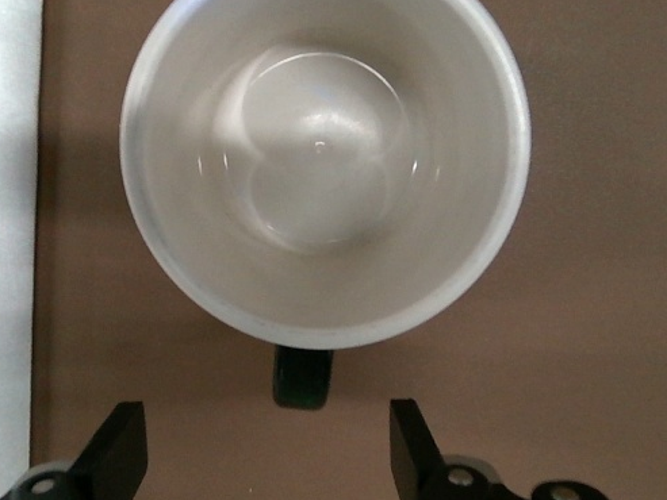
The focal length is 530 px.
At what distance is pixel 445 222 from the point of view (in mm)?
156

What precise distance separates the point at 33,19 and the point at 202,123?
81 millimetres

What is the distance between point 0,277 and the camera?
0.207m

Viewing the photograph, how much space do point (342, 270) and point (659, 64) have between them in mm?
143

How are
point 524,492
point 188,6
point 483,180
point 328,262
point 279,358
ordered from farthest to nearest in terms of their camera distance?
point 524,492 > point 328,262 > point 279,358 > point 483,180 > point 188,6

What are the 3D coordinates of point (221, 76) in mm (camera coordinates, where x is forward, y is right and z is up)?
(176, -39, 60)

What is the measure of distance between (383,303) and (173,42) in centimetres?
8.4

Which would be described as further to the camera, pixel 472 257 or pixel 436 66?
pixel 436 66

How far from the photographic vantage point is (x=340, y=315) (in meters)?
0.140

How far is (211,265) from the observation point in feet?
0.473

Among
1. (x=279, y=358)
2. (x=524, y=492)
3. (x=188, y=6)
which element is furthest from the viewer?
(x=524, y=492)

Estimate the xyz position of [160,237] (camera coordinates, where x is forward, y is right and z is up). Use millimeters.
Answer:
(123, -41, 3)

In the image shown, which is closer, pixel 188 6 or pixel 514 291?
pixel 188 6

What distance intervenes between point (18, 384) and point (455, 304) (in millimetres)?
187

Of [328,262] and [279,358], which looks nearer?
[279,358]

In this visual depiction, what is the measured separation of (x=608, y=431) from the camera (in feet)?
0.755

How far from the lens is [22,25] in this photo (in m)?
0.188

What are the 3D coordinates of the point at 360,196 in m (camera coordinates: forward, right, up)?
(0.205, 0.010, 0.021)

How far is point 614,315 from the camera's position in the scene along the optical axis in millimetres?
220

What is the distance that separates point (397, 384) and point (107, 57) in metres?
0.175

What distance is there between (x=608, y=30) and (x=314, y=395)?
0.568 ft

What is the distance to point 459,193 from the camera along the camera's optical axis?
154 millimetres

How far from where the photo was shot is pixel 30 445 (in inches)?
8.78
